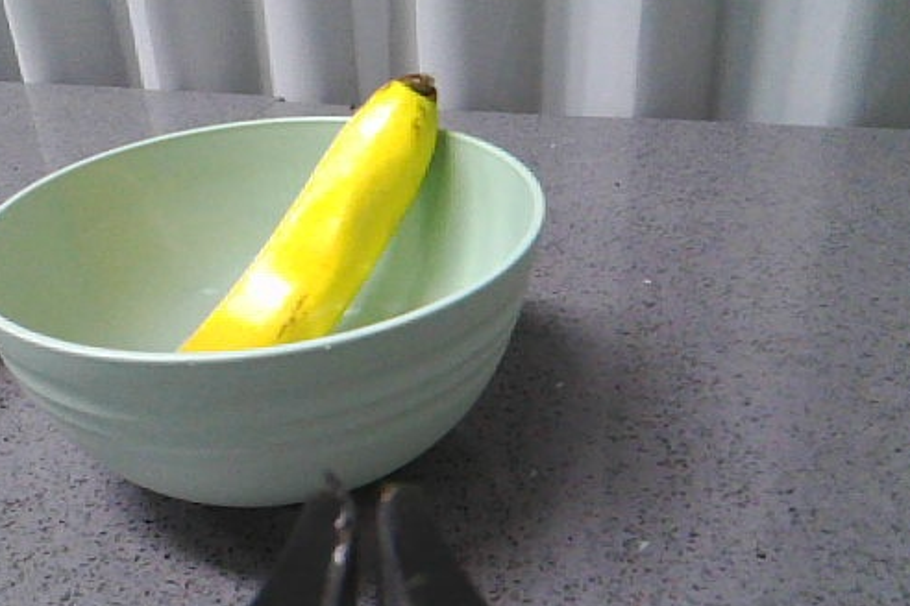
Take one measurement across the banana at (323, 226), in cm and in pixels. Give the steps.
Actual size ≈ 4.0 cm
Opposite edges: (293, 203), (374, 264)
Apparent size = √((374 - 293)² + (264 - 203)²) = 101 px
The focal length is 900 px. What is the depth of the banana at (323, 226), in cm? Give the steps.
Distance = focal length × actual size / apparent size = 900 × 4.0 / 101 = 35.6 cm
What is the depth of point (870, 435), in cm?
33.1
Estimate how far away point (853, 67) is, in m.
0.59
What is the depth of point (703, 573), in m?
0.28
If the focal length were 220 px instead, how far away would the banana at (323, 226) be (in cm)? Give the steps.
Distance = focal length × actual size / apparent size = 220 × 4.0 / 101 = 8.7 cm
